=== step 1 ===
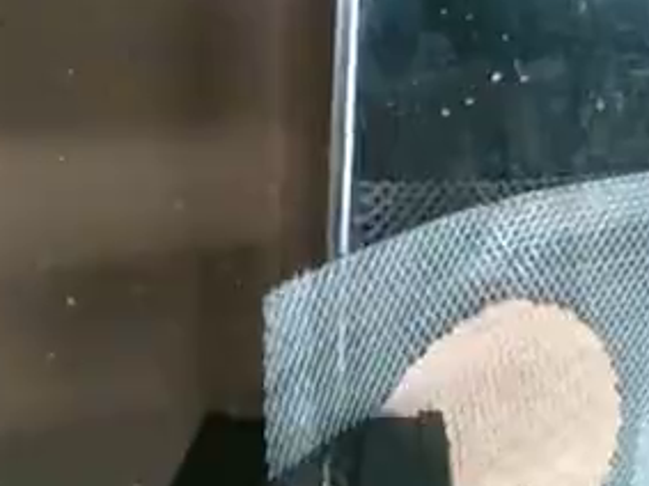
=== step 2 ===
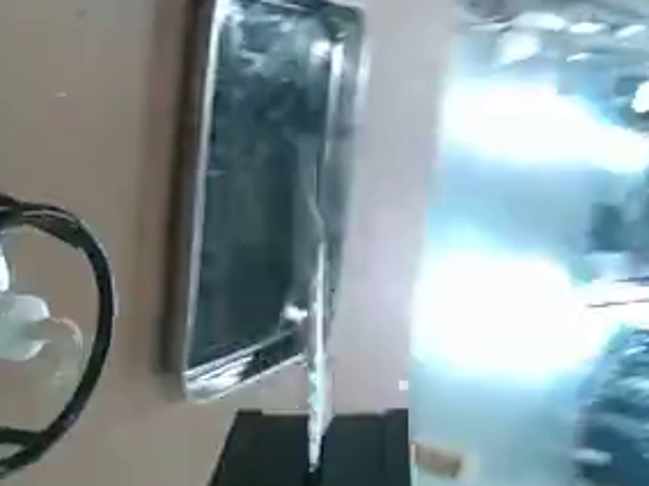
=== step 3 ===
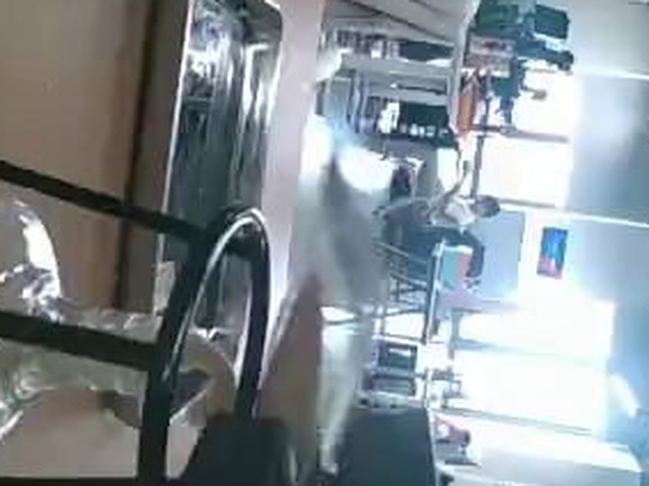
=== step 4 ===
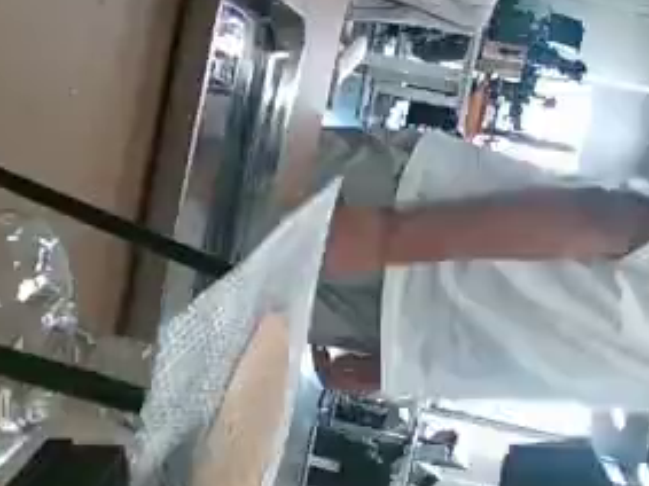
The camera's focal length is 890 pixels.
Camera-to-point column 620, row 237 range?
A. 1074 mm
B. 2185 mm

A

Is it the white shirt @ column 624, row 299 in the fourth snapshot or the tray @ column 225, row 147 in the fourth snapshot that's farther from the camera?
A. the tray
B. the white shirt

B

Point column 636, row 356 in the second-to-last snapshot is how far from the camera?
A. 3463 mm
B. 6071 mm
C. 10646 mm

B

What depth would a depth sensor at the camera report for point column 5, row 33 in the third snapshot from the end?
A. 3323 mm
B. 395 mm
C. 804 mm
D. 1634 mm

B

